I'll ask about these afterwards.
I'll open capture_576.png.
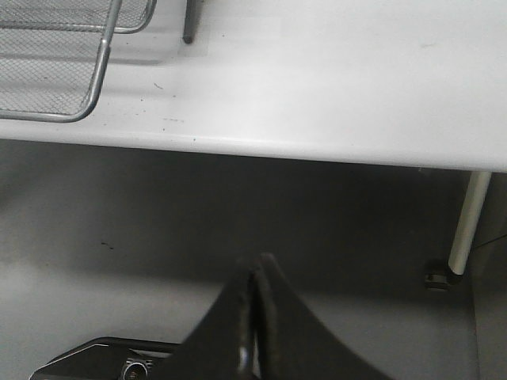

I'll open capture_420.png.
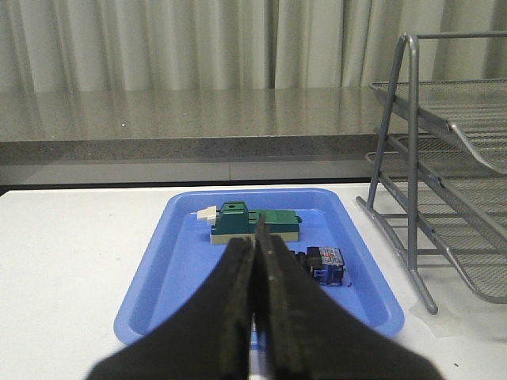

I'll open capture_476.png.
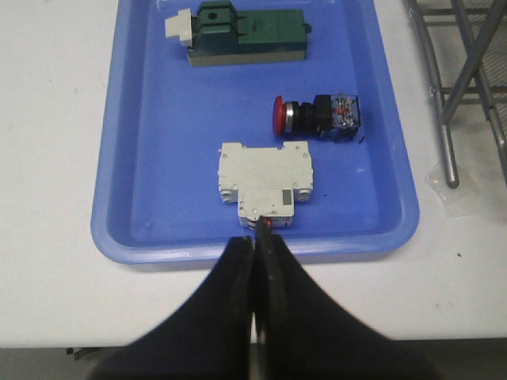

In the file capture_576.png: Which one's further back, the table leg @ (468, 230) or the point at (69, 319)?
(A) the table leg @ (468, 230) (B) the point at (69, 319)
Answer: (B)
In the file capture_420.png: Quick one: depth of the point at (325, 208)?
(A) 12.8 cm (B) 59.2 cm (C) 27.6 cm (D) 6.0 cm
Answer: (B)
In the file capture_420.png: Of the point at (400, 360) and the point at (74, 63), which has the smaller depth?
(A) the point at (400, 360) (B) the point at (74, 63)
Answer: (A)
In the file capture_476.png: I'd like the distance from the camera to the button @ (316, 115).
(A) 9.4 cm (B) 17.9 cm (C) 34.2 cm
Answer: (C)
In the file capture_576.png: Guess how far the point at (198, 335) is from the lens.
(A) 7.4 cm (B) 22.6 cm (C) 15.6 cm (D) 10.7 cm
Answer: (A)
